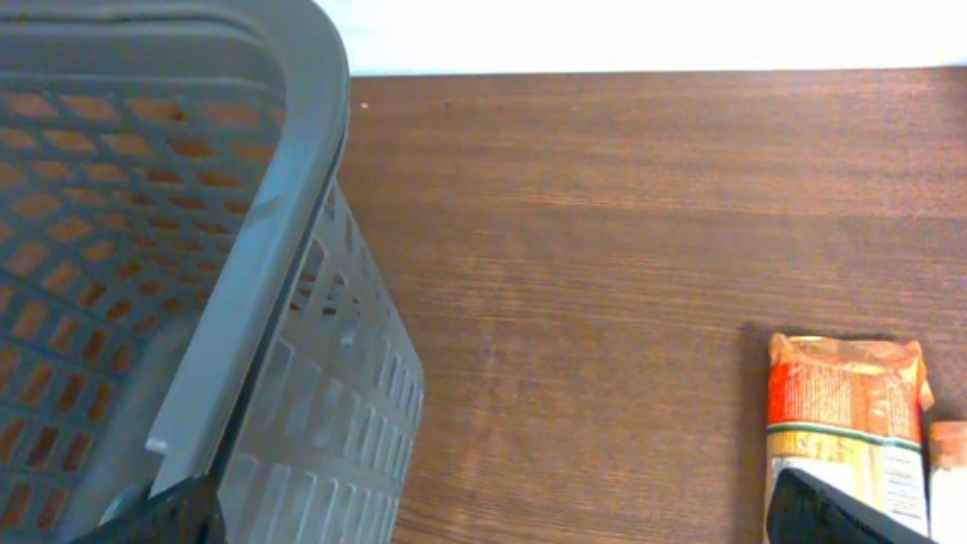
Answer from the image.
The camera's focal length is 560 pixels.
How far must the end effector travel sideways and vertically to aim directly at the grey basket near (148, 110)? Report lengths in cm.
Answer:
15 cm left, then 4 cm up
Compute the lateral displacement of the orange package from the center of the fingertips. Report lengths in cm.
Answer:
21 cm right
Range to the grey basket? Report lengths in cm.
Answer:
approximately 24 cm
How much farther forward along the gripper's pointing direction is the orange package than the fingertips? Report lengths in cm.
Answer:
approximately 21 cm
